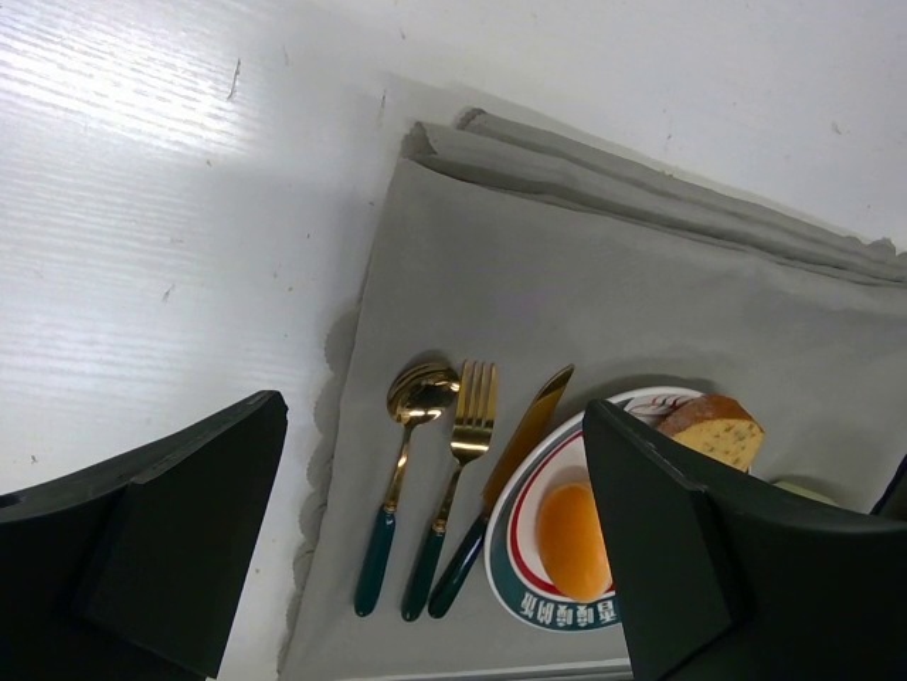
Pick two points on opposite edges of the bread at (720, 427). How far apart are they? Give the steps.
Physical size ≈ 5.7 cm
Edge pixels: (679, 407), (759, 447)
Apparent size = √((759 − 679)² + (447 − 407)²) = 89 px
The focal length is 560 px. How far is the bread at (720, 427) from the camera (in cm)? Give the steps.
Distance = focal length × physical size ÷ apparent size = 560 × 5.7 ÷ 89 = 35.9 cm
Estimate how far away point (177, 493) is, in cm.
9.1
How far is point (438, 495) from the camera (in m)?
0.343
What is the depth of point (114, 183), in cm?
23.8
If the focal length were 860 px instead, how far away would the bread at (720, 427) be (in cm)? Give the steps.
Distance = focal length × physical size ÷ apparent size = 860 × 5.7 ÷ 89 = 55.1 cm
